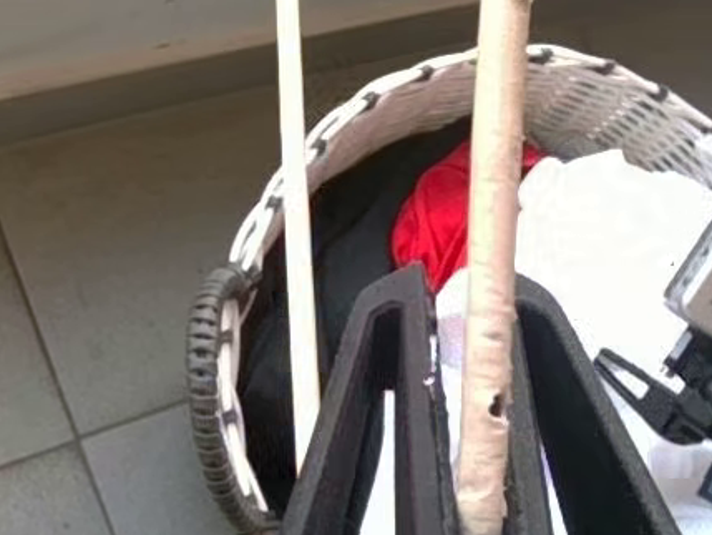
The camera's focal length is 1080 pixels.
- How far from the camera would you say the surface at (221, 215) is? Answer in cm. Tell me briefly.
- It's roughly 90cm from the lens.
- What distance separates the surface at (153, 524) from the camera? Answer in cm. Tell me briefly.
- About 80cm.
- the depth at the surface at (356, 107)? Answer in cm. Tell me briefly.
- The depth is 57cm.
